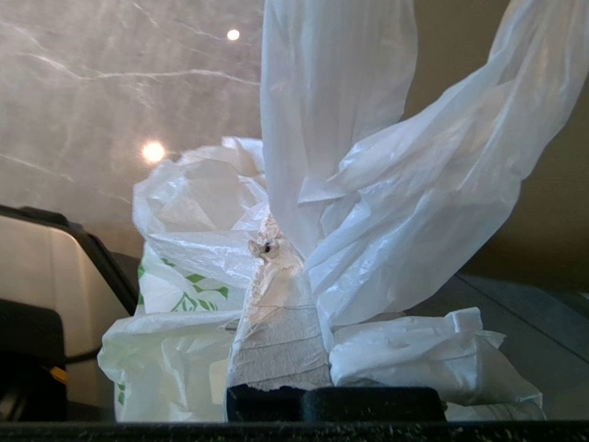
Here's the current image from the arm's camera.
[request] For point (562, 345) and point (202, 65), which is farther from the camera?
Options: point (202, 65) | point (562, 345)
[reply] point (562, 345)
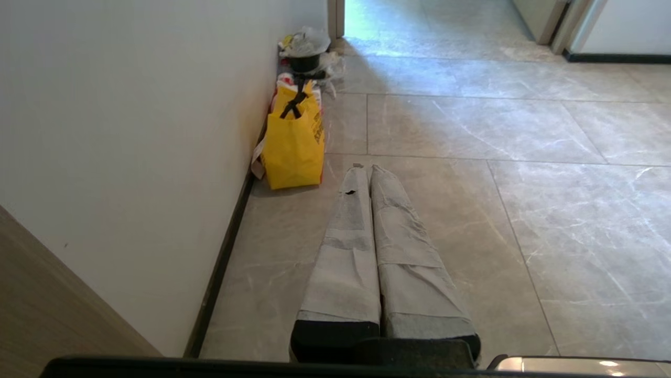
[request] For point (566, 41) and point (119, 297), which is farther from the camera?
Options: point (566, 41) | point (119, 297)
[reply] point (566, 41)
